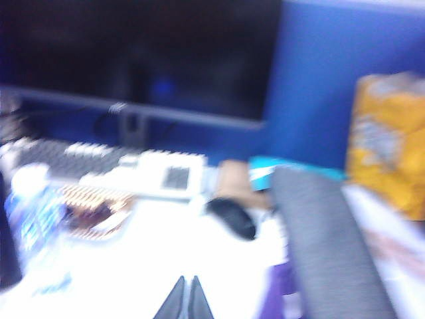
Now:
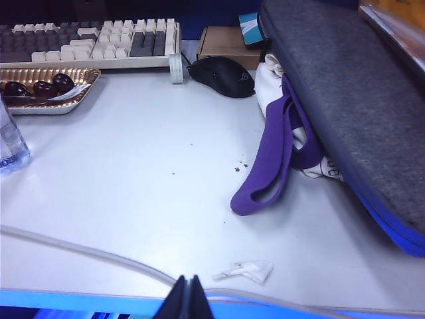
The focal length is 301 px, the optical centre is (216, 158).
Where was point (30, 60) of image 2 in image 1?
[78, 183]
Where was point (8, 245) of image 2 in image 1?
out of view
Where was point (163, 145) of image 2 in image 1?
hidden
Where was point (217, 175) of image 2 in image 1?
out of view
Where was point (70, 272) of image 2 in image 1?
out of view
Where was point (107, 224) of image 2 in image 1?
out of view
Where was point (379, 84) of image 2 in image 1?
[355, 270]
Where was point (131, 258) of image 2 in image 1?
out of view
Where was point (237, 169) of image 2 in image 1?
out of view
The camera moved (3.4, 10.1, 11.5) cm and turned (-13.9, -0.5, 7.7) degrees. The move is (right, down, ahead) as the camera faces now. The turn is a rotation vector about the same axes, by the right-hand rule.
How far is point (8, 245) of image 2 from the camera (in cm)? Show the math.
Match in image 1: out of view, so can't triangulate
Estimated depth ≈ 25.5 cm
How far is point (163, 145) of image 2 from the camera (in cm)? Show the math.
Match in image 1: hidden, so can't triangulate
Estimated depth ≈ 36.7 cm
